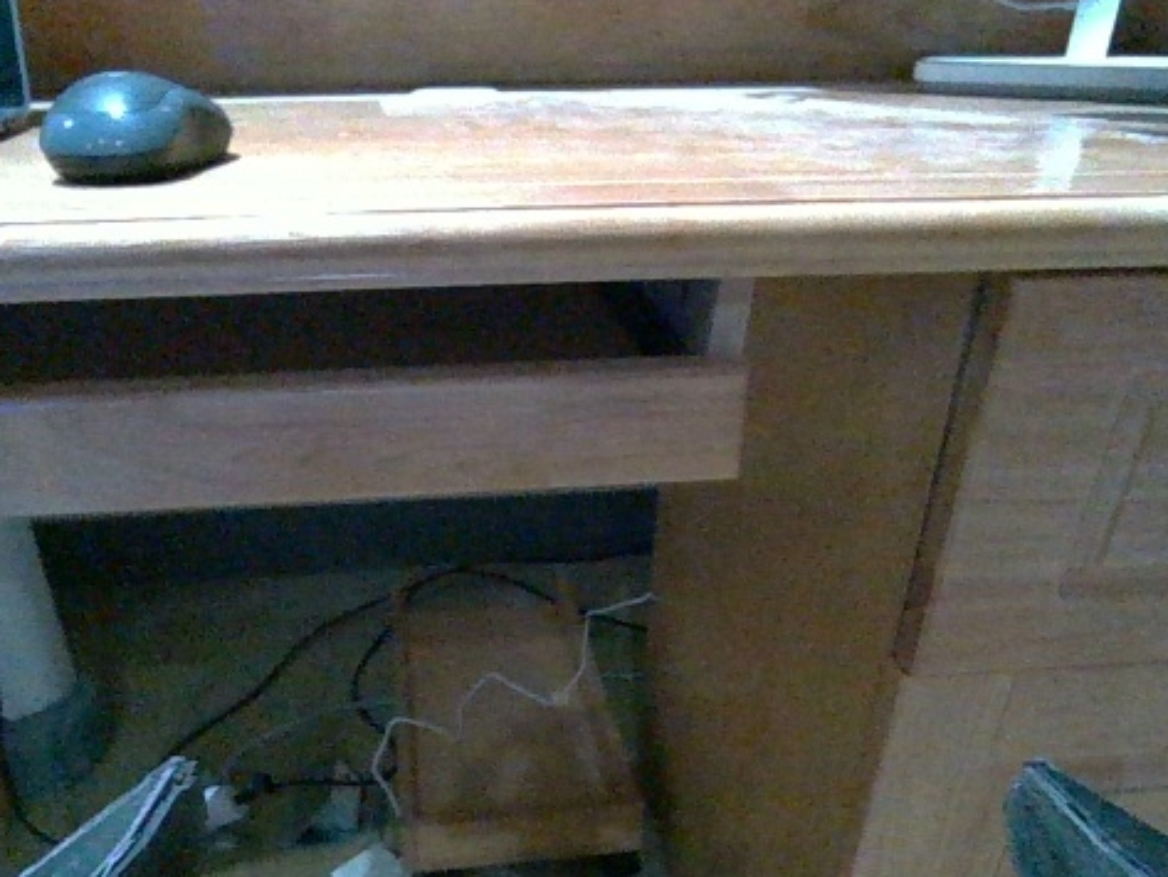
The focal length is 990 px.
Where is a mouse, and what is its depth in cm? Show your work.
Position in the image: (124, 127)
Opposite edges: (40, 127), (230, 127)
Span in the image = 230 - 40 = 190 px
True span ≈ 7.9 cm
Distance from the camera = focal length * true span / span in the image = 990 * 7.9 / 190 = 41.2 cm
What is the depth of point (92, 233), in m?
0.328
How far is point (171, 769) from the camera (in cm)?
9.5
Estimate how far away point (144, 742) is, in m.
1.286
